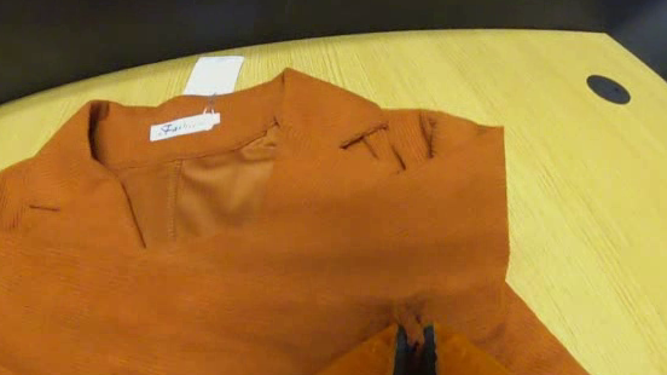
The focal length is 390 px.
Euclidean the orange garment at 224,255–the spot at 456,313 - 13.0 centimeters.
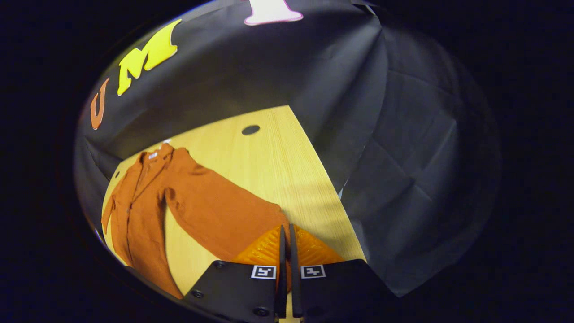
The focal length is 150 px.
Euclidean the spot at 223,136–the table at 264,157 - 19.3 centimeters.
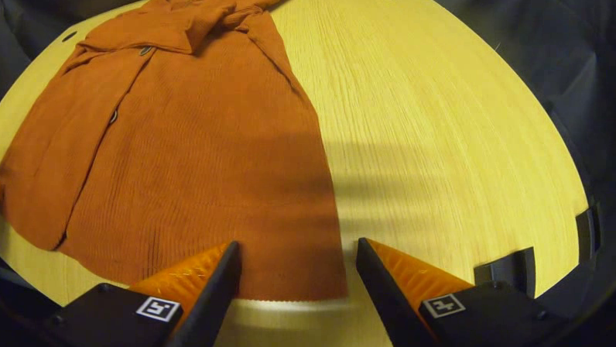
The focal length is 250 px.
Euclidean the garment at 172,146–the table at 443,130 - 23.8 centimeters.
